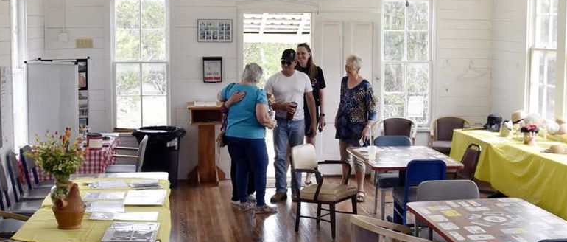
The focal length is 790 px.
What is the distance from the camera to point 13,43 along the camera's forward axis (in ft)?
27.3

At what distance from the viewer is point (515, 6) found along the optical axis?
10.2 m

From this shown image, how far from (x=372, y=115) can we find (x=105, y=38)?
142 inches

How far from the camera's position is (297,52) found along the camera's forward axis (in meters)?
9.18

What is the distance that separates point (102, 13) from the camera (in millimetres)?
9959

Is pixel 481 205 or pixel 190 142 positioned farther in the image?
pixel 190 142

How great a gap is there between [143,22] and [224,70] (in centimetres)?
123

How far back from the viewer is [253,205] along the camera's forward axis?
8690 millimetres

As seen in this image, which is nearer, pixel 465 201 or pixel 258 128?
pixel 465 201

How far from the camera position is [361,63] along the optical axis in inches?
344

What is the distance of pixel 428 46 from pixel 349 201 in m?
2.85

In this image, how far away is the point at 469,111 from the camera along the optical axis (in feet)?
36.0

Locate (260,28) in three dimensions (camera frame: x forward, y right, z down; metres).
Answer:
(14.92, -0.44, -1.75)

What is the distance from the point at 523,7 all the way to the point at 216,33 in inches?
153

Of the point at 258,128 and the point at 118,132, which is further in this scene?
the point at 118,132

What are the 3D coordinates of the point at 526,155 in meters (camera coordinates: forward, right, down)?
(8.36, 2.56, 0.36)

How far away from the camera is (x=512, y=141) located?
9.14 metres

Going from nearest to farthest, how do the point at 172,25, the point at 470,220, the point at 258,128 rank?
the point at 470,220, the point at 258,128, the point at 172,25

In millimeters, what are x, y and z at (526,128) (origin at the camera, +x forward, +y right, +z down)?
(8830, 2707, 86)

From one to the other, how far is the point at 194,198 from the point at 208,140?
3.32 feet

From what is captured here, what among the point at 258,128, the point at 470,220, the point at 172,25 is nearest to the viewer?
the point at 470,220

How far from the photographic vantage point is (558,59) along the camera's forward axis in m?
9.05

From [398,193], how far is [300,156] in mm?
1052
